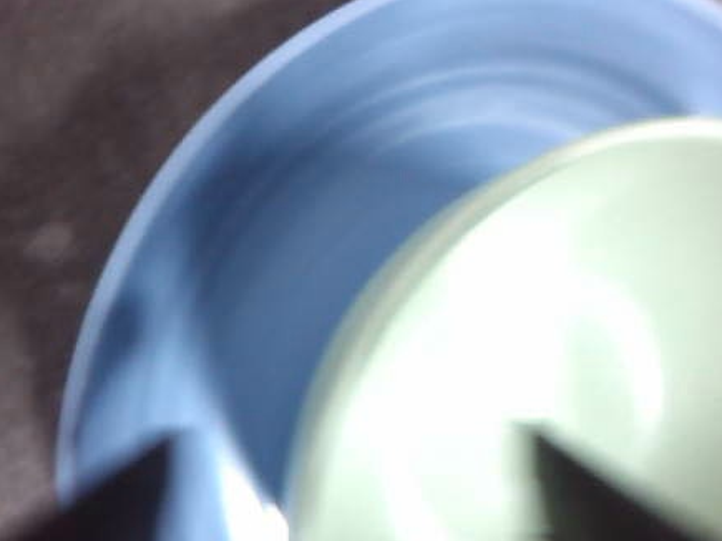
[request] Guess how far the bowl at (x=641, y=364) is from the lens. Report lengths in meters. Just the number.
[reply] 0.18
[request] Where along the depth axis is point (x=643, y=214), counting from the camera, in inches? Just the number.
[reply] 6
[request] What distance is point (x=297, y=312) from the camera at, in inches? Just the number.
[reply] 6
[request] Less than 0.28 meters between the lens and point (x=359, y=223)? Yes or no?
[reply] Yes.
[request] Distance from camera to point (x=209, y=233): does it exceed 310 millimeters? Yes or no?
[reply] No.
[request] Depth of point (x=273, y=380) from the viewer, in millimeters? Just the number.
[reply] 163
